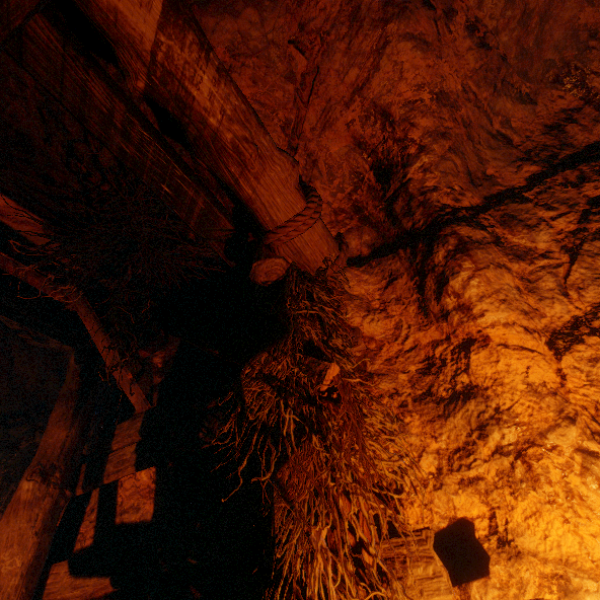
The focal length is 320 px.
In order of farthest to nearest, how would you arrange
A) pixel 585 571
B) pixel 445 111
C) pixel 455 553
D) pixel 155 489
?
1. pixel 155 489
2. pixel 445 111
3. pixel 455 553
4. pixel 585 571

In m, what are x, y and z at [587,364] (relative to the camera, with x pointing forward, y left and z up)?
(1.67, -1.52, -0.34)

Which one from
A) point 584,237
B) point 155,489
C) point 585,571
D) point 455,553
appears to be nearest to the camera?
point 585,571

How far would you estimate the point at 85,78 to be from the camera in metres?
1.82

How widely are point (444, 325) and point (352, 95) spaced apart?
165cm

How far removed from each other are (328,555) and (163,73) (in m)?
2.07

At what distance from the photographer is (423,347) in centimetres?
208

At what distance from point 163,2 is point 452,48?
1.80 m

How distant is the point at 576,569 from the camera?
130 centimetres

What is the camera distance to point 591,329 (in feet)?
5.71

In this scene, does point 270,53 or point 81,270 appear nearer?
point 270,53

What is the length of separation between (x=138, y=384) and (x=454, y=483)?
2690 millimetres

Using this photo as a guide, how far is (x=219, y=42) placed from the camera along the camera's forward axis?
2.05m

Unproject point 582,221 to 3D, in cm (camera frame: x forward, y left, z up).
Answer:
(203, -179, 49)

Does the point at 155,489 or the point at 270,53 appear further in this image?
the point at 155,489

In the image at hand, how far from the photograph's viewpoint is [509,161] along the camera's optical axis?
93.8 inches

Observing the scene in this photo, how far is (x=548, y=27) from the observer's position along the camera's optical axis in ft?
7.35

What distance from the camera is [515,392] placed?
159 centimetres

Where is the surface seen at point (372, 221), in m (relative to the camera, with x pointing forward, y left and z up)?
(2.53, -0.57, 0.60)

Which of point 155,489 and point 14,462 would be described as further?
point 14,462

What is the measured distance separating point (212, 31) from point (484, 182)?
2.04 metres

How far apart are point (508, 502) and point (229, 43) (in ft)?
9.80

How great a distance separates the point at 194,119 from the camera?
1593mm
